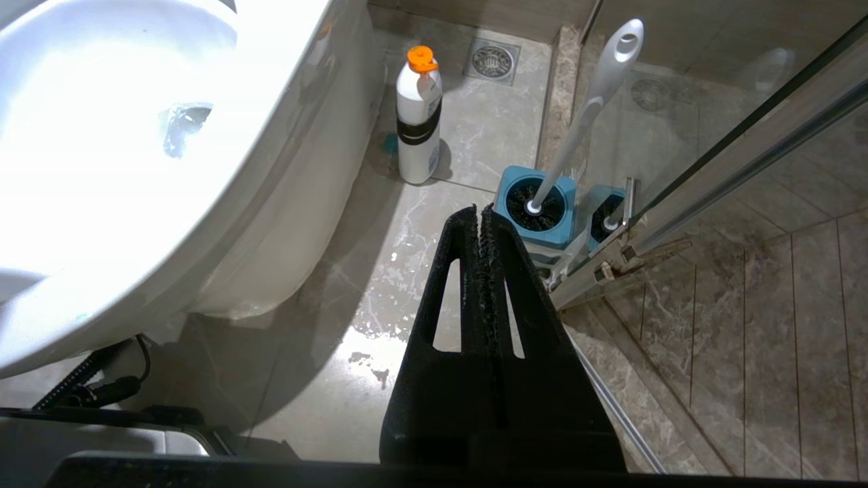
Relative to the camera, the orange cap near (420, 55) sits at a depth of 0.493 meters.
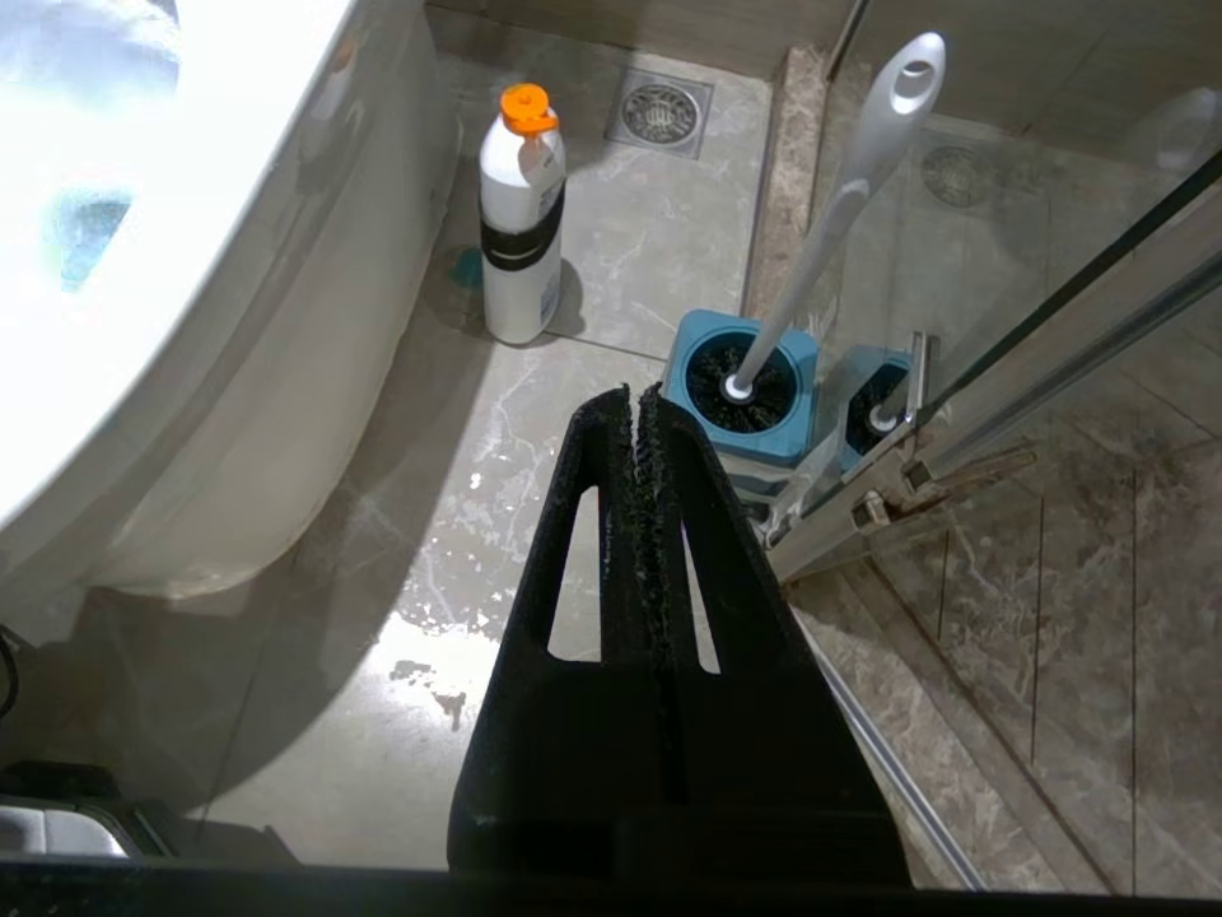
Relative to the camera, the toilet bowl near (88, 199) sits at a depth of 0.530 meters.
